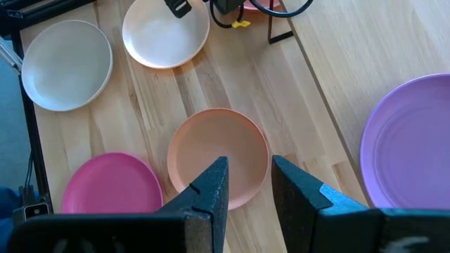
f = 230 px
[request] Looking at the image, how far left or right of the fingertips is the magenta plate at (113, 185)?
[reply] Left by 23.6 centimeters.
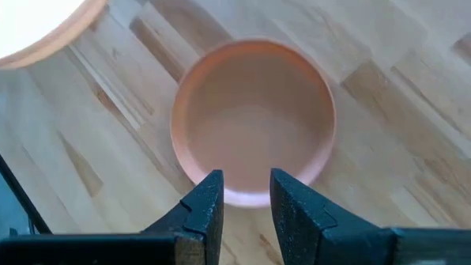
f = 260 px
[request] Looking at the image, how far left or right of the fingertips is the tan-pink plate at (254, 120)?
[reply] Right by 2.6 centimeters.
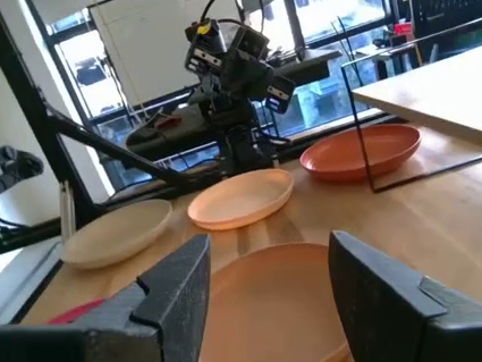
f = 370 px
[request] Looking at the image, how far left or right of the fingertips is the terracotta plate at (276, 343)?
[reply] Right by 2.5 centimeters.
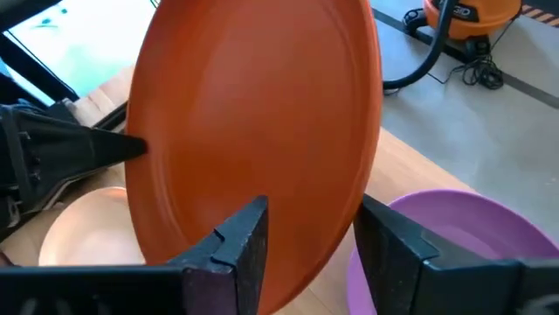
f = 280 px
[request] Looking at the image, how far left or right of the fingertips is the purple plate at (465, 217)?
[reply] Right by 16.9 centimeters.
